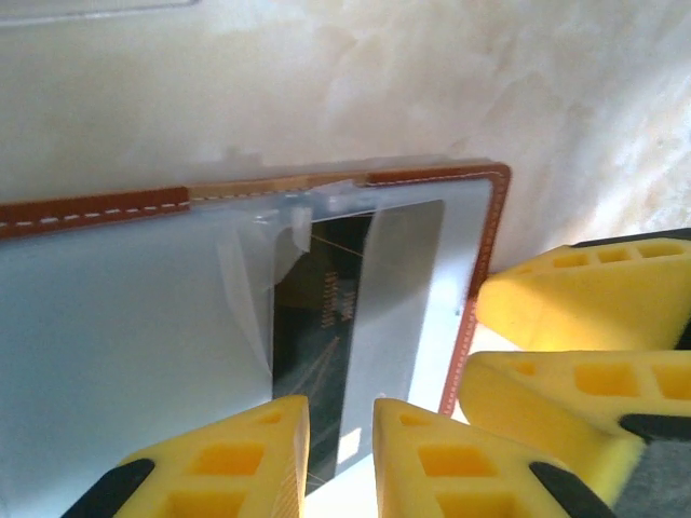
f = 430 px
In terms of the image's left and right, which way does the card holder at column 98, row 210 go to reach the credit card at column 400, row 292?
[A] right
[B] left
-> [A] right
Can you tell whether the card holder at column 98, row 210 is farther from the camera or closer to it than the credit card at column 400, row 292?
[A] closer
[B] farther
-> [A] closer
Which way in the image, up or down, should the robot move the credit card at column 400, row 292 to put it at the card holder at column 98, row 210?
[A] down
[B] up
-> [B] up
